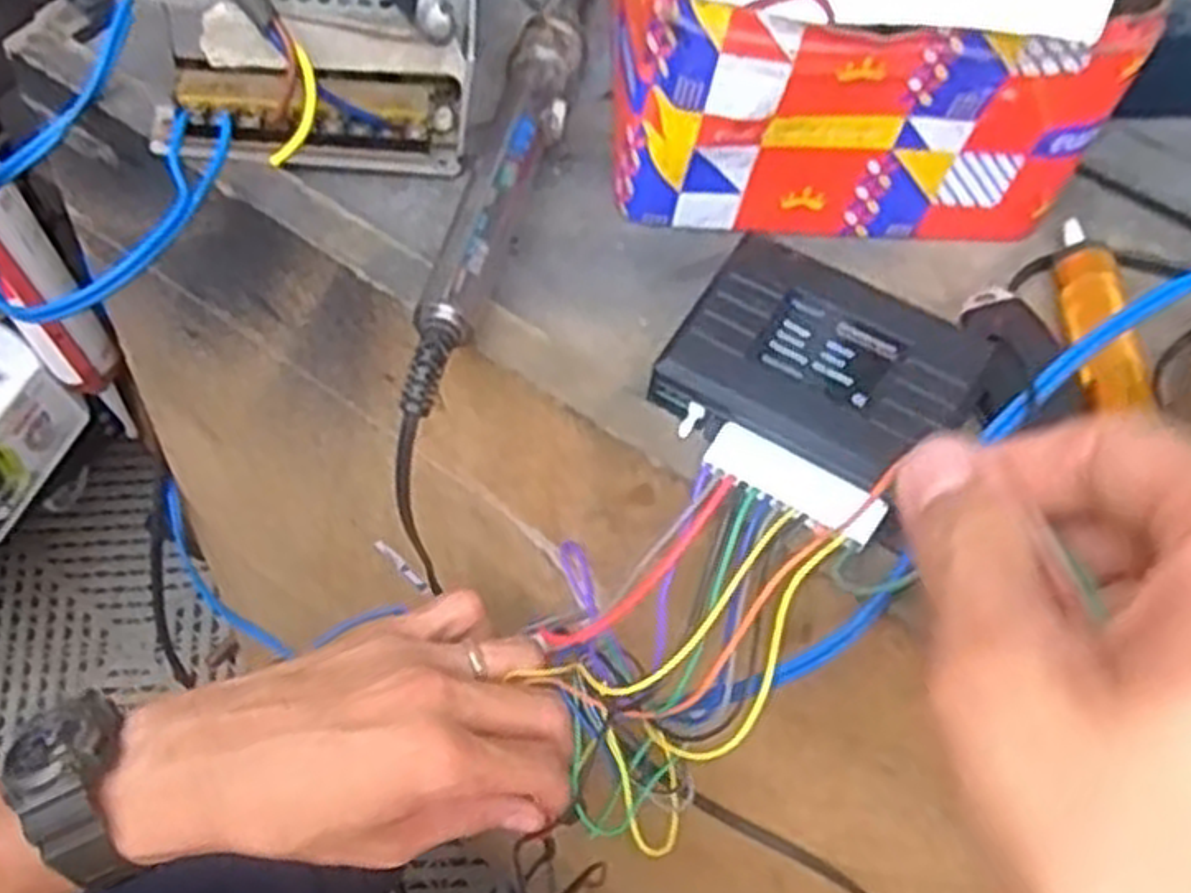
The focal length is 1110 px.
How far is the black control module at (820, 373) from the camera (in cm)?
33.3
